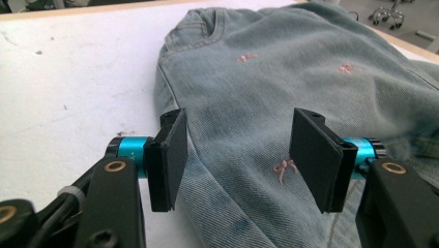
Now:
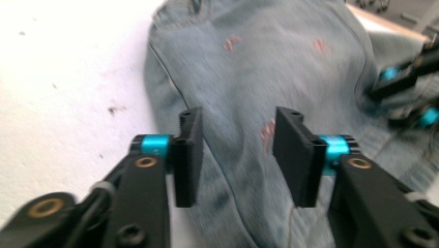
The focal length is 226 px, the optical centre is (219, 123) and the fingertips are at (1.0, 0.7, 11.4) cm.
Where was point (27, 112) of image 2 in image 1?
[36, 134]
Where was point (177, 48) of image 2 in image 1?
[185, 70]
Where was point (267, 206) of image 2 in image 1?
out of view
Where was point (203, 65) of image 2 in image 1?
[212, 81]
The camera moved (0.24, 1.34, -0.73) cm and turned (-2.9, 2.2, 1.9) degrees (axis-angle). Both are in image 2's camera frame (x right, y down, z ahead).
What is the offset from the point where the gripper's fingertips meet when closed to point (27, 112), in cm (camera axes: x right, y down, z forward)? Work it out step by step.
In image 1: (36, 134)
Lens distortion: small, but the shift is too small to rely on once the turn is undone
Depth by eye ≈ 16.7 cm
Right of the camera ≈ -14.4 cm
Down from the camera ≈ -0.9 cm
From the fingertips = (right, down, depth) - fingertips = (-14.4, -0.9, 16.7) - (1.0, 0.7, 11.4) = (-15.4, -1.6, 5.3) cm
If I closed now, would that point be between the fingertips? no
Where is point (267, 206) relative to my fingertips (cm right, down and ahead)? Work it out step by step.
In image 1: out of view, so can't triangulate
Depth by eye ≈ 12.3 cm
Right of the camera = (x - centre x) * depth / focal length = (267 - 219) * 12.3 / 226 = 2.6 cm
Down from the camera = (y - centre y) * depth / focal length = (206 - 123) * 12.3 / 226 = 4.5 cm
From the fingertips = (right, down, depth) - fingertips = (2.6, 4.5, 12.3) - (1.0, 0.7, 11.4) = (1.6, 3.8, 0.9) cm
If I closed now, would that point be between the fingertips? no
